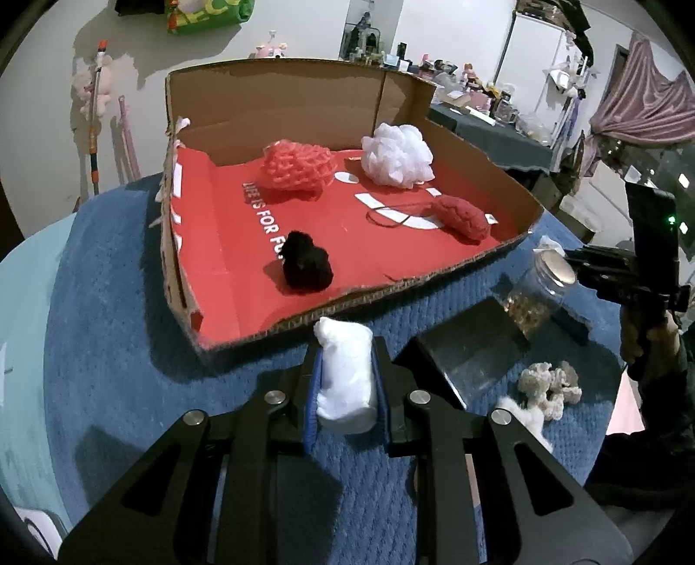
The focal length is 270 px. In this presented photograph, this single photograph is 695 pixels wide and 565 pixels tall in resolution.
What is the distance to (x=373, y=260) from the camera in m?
0.225

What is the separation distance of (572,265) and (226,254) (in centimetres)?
30.3

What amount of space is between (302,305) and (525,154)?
1.498 m

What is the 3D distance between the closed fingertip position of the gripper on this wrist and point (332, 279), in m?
0.081

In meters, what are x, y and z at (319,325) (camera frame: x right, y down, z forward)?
(-0.011, 0.021, 0.116)

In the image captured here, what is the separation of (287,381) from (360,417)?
2.9cm

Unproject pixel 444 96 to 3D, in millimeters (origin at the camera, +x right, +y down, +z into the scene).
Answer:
(424, -773, 896)

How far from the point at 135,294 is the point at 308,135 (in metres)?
0.288

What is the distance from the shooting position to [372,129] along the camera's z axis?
36.5 centimetres

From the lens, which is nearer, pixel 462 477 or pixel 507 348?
pixel 462 477

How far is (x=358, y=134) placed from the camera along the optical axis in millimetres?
361

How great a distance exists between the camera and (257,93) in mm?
248

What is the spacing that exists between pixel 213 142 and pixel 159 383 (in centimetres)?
27.1

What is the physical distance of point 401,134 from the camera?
0.293m

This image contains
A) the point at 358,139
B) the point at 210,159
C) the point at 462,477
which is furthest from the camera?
the point at 358,139

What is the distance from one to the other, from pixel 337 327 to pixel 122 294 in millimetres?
180

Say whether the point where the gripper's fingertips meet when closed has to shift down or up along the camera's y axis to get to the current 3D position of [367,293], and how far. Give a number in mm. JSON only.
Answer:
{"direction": "up", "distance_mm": 26}

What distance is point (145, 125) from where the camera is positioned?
730 mm

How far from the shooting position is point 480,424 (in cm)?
6.7

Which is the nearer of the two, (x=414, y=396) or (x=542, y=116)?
(x=414, y=396)

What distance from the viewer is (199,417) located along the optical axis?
65 mm

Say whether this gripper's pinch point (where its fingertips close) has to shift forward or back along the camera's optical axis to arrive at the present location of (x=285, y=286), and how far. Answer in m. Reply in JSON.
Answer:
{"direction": "forward", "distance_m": 0.061}

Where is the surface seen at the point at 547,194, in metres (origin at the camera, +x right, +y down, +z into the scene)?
(1.836, -0.758, 1.836)

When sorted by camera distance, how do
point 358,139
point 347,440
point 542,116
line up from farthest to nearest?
point 542,116 → point 358,139 → point 347,440

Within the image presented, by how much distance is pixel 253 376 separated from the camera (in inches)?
5.79

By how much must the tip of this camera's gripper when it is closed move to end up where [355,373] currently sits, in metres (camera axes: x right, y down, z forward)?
(0.004, 0.001, -0.035)
